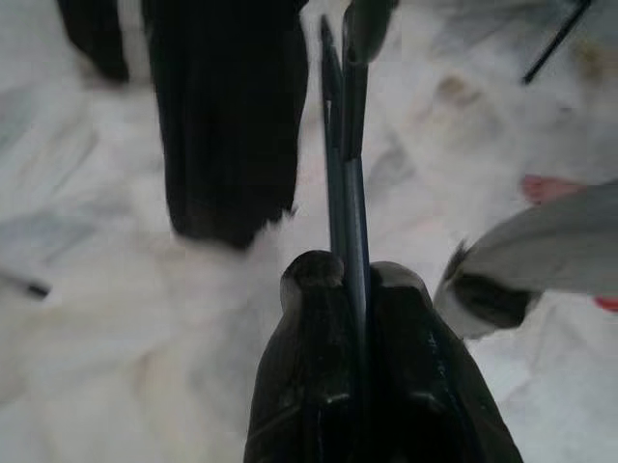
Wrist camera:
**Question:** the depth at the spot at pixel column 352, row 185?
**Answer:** 9.2 cm

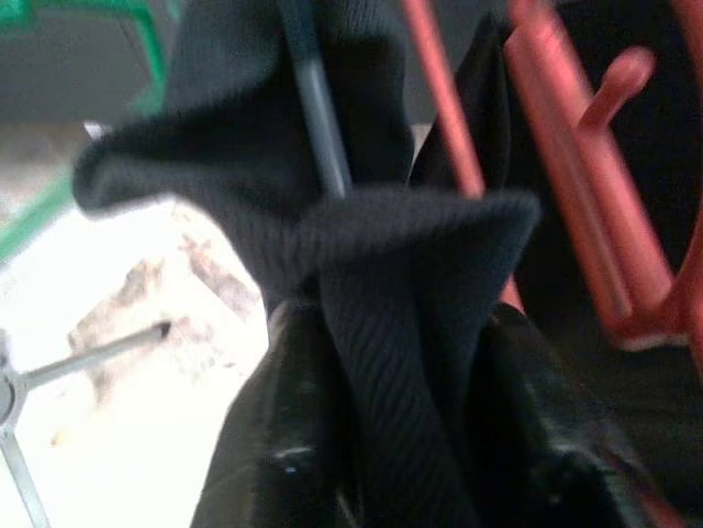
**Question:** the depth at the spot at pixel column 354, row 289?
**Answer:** 6.0 cm

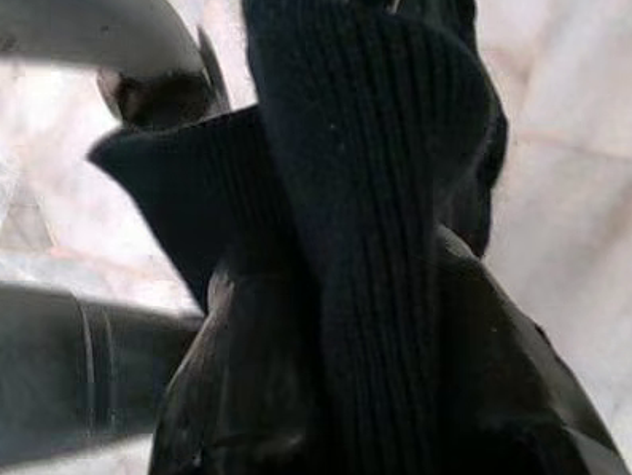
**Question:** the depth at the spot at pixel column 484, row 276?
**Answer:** 7.3 cm

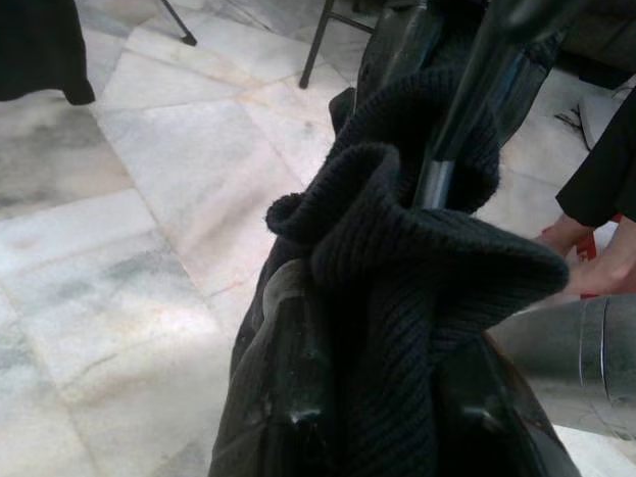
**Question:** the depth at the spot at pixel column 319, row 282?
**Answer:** 7.1 cm

